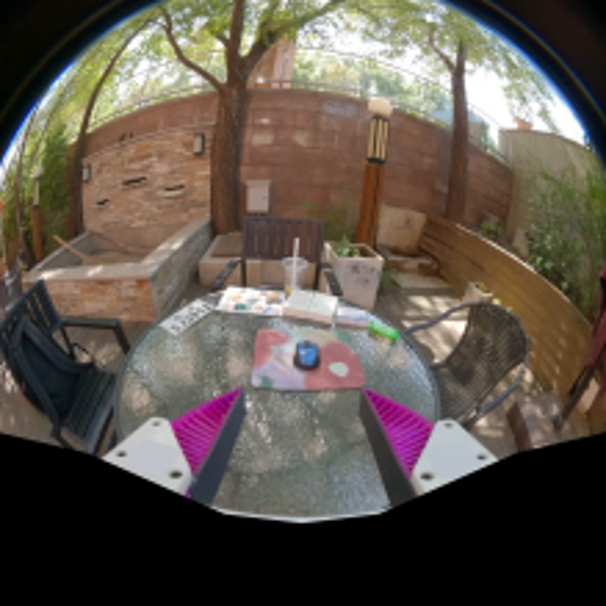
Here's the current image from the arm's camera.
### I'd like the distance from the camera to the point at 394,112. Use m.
2.575 m, roughly.

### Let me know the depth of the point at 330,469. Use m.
The camera is 0.338 m from the point at 330,469.

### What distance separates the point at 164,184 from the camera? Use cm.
270.4 cm from the camera.

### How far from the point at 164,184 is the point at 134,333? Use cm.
Best guess: 230.5 cm.

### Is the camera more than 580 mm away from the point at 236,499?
no

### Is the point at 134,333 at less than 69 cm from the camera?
no

